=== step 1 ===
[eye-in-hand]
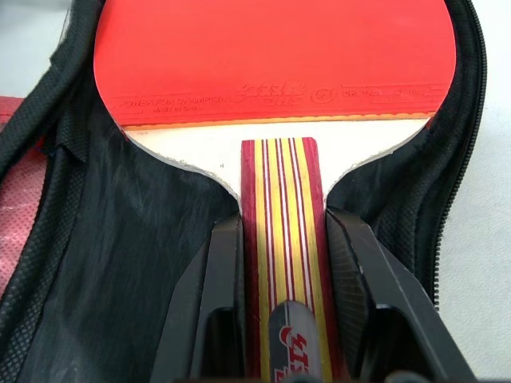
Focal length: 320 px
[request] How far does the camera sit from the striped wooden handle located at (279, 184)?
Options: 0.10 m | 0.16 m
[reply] 0.10 m
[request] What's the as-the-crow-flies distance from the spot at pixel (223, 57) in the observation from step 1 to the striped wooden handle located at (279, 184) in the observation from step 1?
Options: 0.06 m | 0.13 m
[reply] 0.06 m
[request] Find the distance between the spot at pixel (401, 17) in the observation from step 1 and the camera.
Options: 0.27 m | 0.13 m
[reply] 0.13 m
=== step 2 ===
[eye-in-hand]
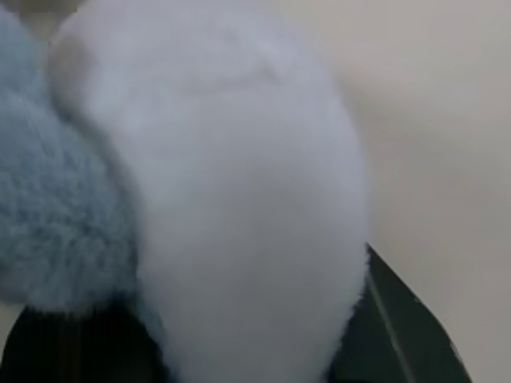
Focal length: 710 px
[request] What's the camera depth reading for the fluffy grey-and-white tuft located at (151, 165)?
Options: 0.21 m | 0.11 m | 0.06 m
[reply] 0.06 m
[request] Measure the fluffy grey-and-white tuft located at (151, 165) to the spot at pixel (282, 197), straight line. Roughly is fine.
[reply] 0.01 m
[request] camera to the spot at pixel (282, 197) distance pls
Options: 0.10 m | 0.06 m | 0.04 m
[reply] 0.06 m
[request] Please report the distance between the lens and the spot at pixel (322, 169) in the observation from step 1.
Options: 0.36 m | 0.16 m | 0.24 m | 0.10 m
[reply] 0.10 m
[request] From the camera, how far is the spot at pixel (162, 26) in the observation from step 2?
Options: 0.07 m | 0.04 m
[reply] 0.07 m
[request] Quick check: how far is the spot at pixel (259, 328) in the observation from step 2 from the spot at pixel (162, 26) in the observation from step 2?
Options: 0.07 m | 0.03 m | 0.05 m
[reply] 0.03 m
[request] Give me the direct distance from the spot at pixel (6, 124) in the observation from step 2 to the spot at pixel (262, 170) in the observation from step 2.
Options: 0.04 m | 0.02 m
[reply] 0.02 m
